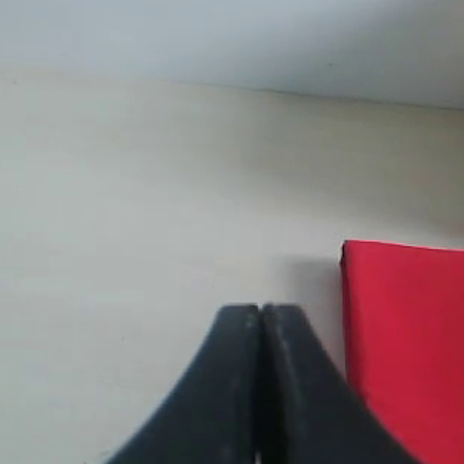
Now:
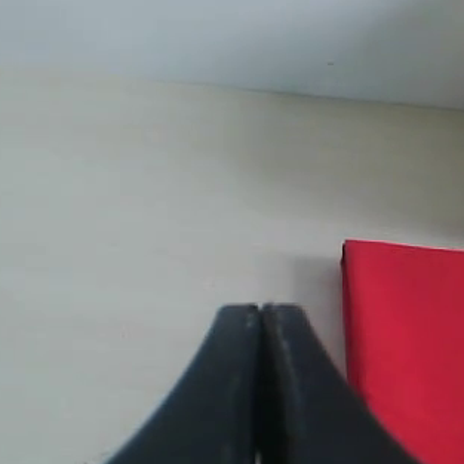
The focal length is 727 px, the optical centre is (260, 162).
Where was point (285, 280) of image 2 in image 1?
[285, 281]
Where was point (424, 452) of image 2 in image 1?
[423, 453]
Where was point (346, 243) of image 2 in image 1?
[345, 244]
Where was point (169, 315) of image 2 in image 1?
[169, 315]
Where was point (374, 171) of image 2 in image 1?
[374, 171]
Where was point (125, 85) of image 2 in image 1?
[125, 85]
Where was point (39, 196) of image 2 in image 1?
[39, 196]
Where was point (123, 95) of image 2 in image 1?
[123, 95]
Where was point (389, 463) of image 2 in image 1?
on the gripper
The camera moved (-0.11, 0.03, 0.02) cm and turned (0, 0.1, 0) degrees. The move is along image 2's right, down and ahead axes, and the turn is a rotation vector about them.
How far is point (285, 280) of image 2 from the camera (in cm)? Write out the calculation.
Same point in image 1: (285, 281)
Lens distortion: small
Without the rotation = (285, 281) rotated by (0, -0.1, 0) degrees = (284, 281)
Shift in x = 284 - 285 = -1 px, too small to triangulate
Estimated depth ≈ 43.9 cm
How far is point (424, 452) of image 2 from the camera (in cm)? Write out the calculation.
Same point in image 1: (423, 453)
Lens distortion: small
Without the rotation = (423, 453) rotated by (0, -0.1, 0) degrees = (422, 453)
Shift in x = 422 - 424 = -2 px, too small to triangulate
Estimated depth ≈ 32.1 cm
